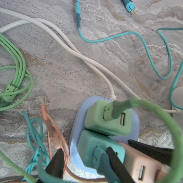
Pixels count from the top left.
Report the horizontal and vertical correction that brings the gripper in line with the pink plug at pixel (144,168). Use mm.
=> 57 right, 14 down
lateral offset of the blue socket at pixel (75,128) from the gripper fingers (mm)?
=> 11 left
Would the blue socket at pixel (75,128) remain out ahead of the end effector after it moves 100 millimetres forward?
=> no
